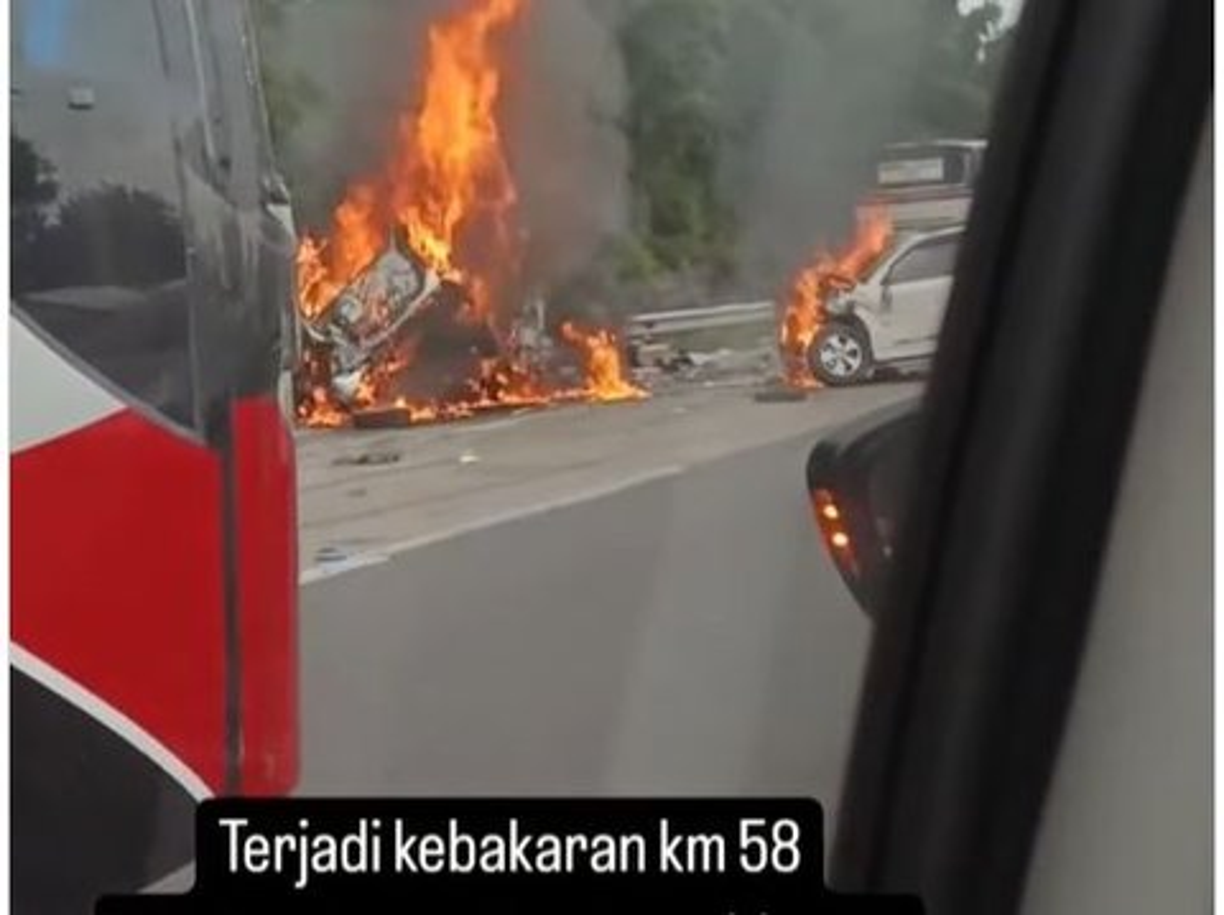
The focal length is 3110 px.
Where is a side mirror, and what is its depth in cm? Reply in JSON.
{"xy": [863, 495], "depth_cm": 272.4}
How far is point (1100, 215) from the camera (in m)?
2.692
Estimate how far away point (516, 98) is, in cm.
263.8
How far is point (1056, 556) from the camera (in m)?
2.749
